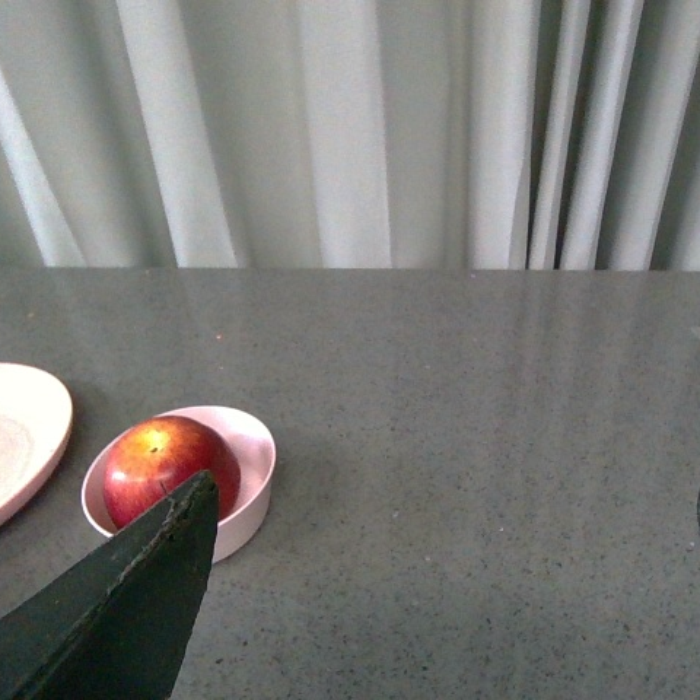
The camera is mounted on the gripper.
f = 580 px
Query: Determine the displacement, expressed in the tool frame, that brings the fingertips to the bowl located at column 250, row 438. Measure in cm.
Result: left 12.2 centimetres, then down 18.5 centimetres, then forward 25.0 centimetres
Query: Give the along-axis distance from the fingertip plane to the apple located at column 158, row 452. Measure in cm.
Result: 18.6 centimetres
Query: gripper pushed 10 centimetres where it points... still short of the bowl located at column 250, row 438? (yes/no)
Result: yes
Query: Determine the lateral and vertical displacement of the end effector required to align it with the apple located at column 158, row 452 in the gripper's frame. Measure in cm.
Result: left 15.5 centimetres, then down 14.6 centimetres
